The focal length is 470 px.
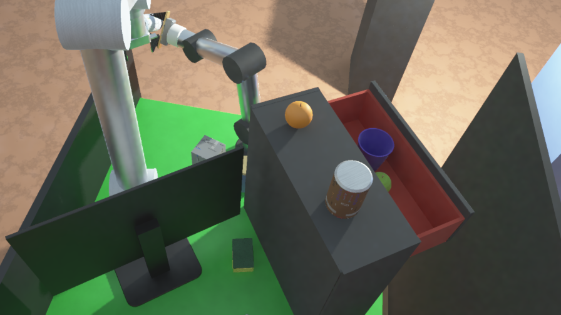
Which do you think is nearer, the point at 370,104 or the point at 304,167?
the point at 304,167

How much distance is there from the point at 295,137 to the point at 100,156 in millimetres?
690

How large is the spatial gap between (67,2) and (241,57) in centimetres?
52.5

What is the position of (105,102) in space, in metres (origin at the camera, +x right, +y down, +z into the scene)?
(-0.373, -0.118, 1.009)

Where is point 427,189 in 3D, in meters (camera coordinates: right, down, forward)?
(0.350, 0.075, 1.127)

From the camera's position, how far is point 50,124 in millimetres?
2654

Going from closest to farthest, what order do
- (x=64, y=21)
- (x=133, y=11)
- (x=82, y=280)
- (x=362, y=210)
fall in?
(x=64, y=21) → (x=362, y=210) → (x=82, y=280) → (x=133, y=11)

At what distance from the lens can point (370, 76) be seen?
9.342 ft

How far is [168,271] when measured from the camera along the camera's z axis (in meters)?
1.347

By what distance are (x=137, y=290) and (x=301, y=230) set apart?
0.556 m

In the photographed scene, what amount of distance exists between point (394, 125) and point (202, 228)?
587 millimetres

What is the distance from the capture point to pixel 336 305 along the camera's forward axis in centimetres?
108.3

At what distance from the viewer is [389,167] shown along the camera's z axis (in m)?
1.246

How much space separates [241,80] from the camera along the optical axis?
4.326 ft

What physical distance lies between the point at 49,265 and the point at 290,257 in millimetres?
558

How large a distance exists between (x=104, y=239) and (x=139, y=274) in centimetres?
26.9

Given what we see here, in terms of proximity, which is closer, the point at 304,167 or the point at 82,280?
the point at 304,167

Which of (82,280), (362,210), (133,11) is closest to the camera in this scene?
(362,210)

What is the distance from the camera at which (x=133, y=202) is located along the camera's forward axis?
1046mm

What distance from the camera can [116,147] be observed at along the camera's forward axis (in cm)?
111.8

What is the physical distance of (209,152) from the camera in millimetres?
1372

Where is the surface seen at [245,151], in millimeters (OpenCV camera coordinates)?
(-116, -20, 1582)

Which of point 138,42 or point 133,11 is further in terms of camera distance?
point 138,42
